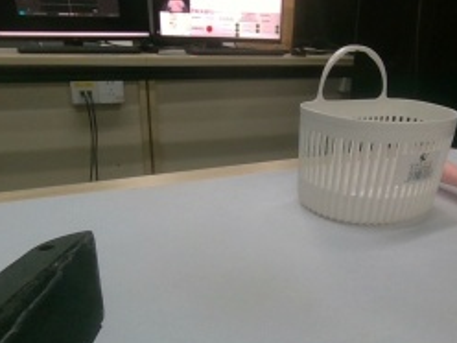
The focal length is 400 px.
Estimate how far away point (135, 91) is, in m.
1.40
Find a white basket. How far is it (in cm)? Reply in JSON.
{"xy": [373, 141], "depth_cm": 34.0}
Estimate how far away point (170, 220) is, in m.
0.38
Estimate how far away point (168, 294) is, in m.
0.28
